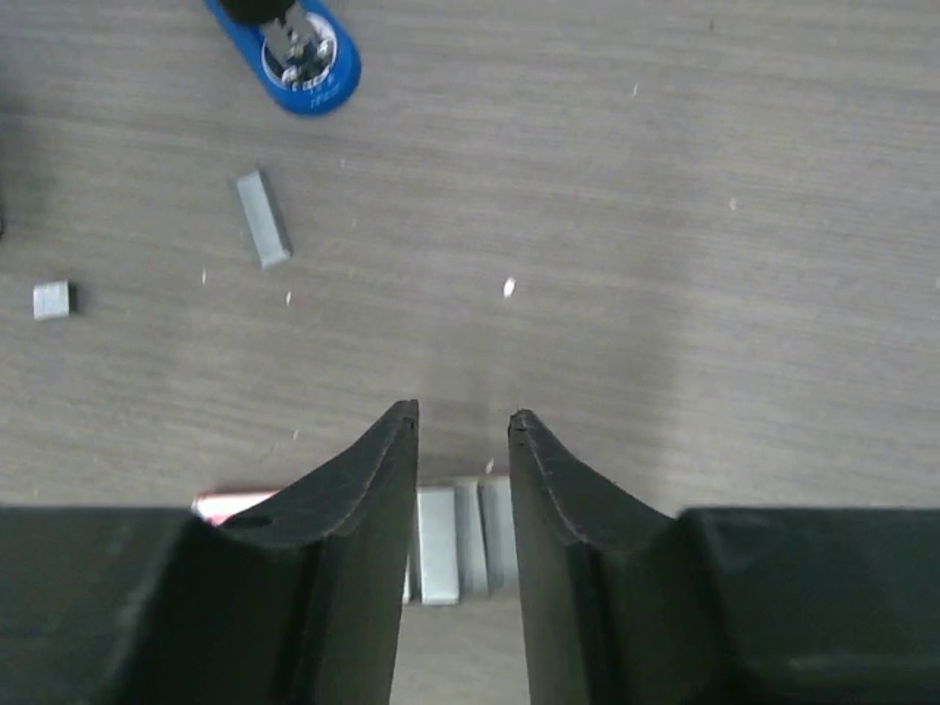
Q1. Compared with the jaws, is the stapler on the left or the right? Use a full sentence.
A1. In the photo, the stapler is found to the left of the gripper.

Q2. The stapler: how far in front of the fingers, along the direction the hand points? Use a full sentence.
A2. In the pointing direction, the distance still to close between the jaws and the stapler is 0.129 m.

